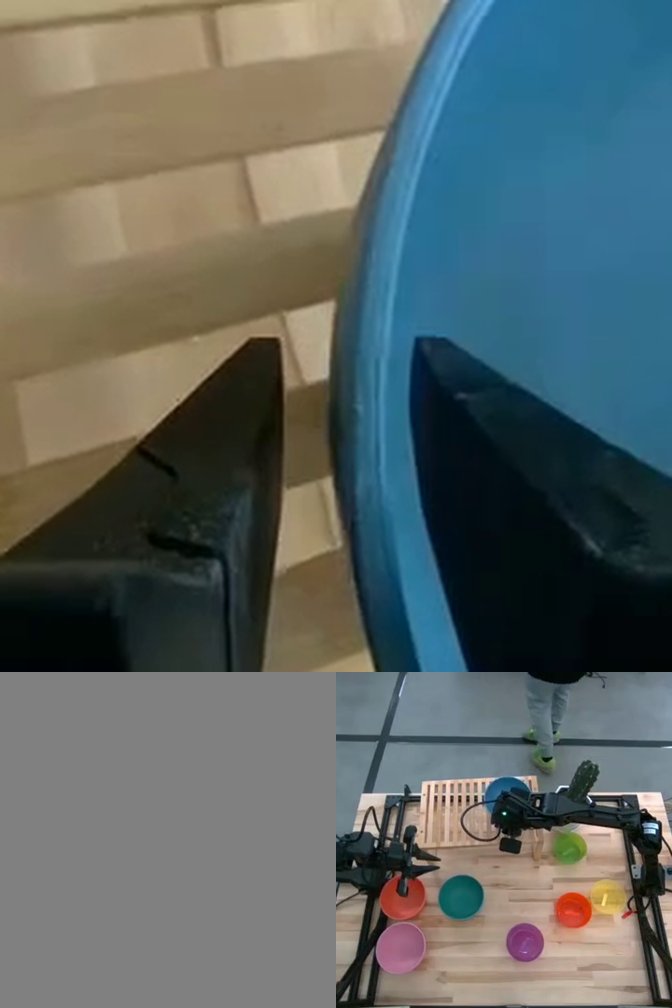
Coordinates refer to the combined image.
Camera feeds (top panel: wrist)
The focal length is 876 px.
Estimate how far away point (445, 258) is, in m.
0.116
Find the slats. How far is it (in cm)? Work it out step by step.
Pixel: (20, 122)
Edges: (102, 86), (119, 177)
Apparent span = √((119 − 102)² + (177 − 86)²) = 93 px
Physical span ≈ 1.5 cm
Depth = focal length × physical span ÷ apparent span = 876 × 1.5 ÷ 93 = 14.1 cm
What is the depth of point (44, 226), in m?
0.295
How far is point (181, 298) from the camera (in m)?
0.136
